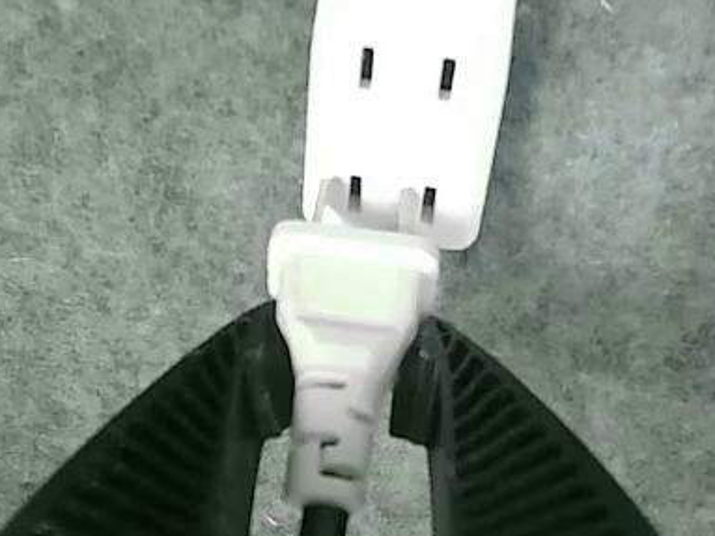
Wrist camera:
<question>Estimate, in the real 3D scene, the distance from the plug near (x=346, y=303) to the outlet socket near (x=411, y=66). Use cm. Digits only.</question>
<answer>3.6</answer>
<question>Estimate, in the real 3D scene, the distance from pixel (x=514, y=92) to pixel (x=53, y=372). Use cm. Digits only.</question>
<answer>12.5</answer>
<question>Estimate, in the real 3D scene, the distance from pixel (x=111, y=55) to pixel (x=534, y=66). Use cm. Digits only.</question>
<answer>7.5</answer>
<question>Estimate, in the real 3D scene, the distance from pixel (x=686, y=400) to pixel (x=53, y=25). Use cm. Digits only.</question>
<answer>14.4</answer>
